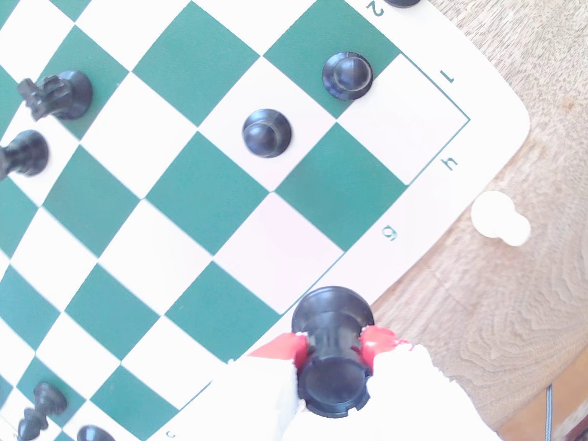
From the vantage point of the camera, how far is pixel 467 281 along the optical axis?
203mm

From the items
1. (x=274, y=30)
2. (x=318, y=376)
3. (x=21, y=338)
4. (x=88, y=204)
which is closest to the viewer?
(x=318, y=376)

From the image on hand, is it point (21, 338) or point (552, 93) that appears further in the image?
point (21, 338)

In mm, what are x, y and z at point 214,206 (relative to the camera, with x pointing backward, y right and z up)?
(-195, -31, 5)

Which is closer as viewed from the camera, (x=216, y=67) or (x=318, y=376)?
(x=318, y=376)

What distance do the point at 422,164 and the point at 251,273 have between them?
0.080m

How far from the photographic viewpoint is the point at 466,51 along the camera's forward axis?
0.175 meters

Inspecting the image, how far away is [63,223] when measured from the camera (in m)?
0.199

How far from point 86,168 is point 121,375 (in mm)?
100

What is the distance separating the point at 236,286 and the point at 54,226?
0.086 meters

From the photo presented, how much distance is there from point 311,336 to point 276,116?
0.099 meters

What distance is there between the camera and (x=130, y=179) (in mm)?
193

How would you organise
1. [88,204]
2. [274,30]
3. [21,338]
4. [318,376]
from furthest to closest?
[21,338], [88,204], [274,30], [318,376]

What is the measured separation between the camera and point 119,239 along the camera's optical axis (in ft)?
0.655

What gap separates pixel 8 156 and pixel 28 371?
0.126 metres

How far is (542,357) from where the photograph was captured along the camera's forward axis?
0.697 ft

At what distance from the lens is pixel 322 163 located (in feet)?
0.621

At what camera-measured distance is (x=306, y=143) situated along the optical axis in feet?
0.614

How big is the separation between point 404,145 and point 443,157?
0.053 ft

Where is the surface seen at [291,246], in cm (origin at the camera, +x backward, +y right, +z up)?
(-19.9, -0.1, -1.0)

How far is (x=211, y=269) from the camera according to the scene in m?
0.202

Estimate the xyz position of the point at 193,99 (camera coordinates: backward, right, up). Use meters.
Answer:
(-0.183, -0.038, 0.046)

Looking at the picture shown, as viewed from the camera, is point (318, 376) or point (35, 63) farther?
point (35, 63)
